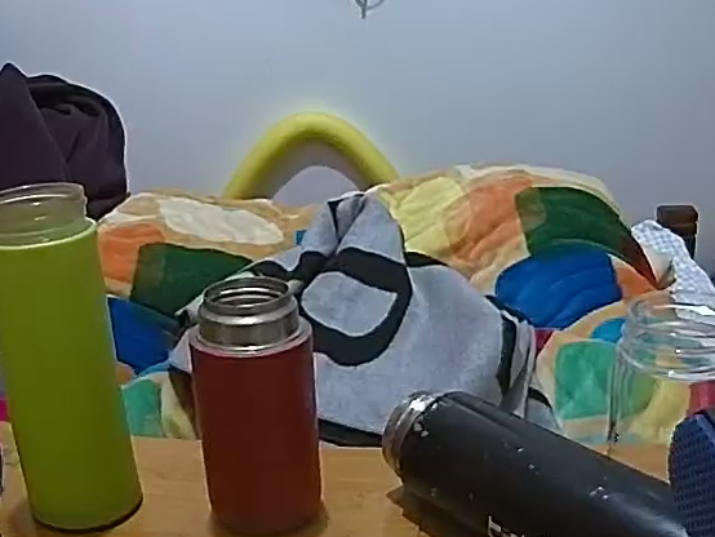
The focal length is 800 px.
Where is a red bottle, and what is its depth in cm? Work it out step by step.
Location: (249, 346)
Edges: (195, 409), (315, 401)
Apparent size = sqrt((315 - 195)^2 + (409 - 401)^2) = 120 px
Actual size: about 5.9 cm
Depth = focal length * actual size / apparent size = 800 * 5.9 / 120 = 39.3 cm
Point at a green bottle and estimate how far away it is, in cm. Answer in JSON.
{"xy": [40, 263], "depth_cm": 36.1}
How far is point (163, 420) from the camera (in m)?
0.699
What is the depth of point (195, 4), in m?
1.883
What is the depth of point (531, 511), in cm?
32.6
